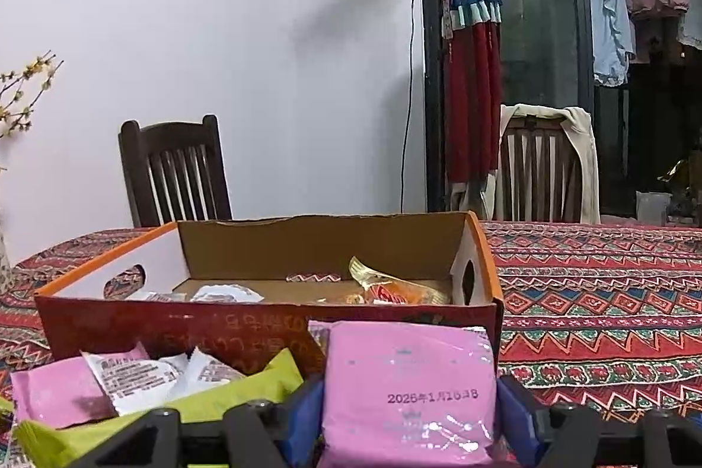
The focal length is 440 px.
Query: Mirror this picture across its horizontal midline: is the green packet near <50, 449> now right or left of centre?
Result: Left
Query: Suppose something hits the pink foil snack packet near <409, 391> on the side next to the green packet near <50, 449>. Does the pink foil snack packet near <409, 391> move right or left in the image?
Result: Right
